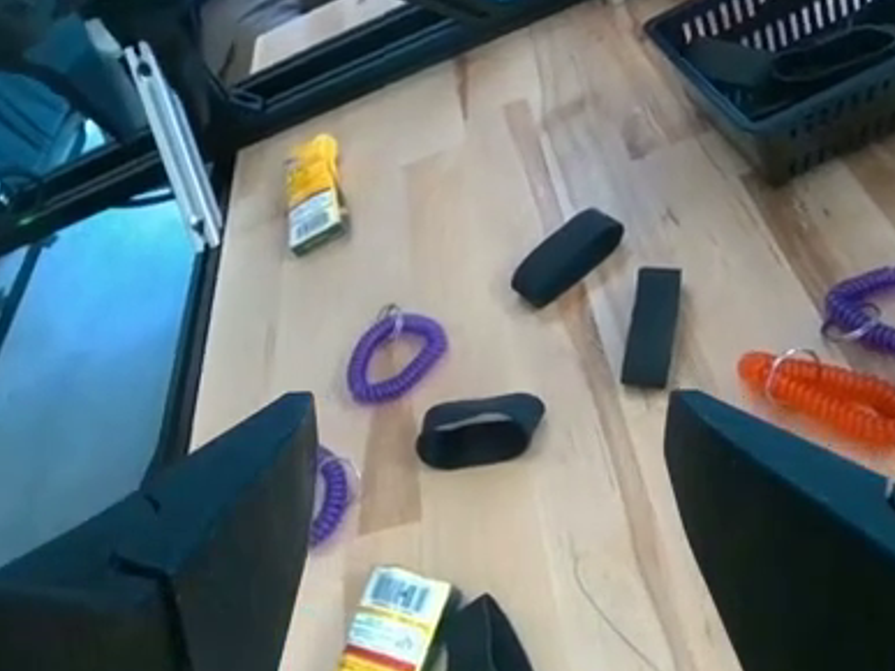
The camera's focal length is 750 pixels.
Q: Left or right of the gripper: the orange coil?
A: Right
